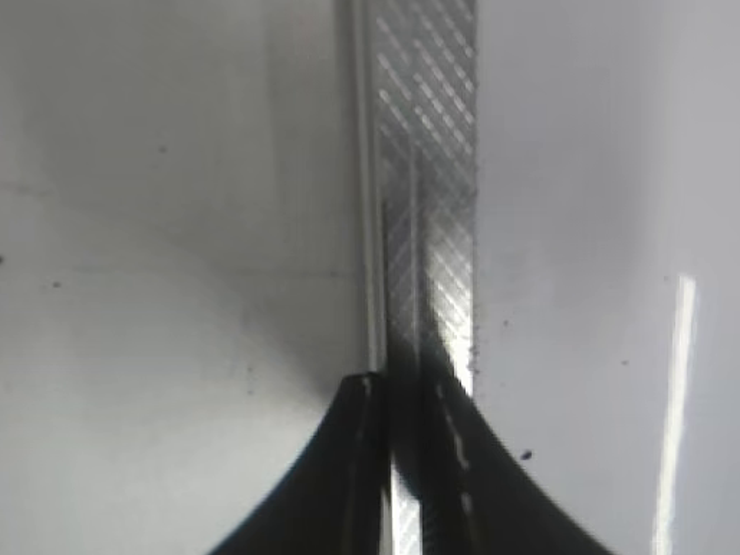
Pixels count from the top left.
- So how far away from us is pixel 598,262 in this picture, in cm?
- 13.3 cm
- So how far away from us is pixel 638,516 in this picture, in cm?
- 15.6 cm
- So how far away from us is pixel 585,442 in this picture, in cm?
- 14.6 cm
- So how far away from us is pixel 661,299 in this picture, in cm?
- 13.8 cm
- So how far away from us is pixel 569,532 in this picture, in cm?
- 7.5 cm
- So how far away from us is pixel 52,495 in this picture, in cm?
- 12.8 cm
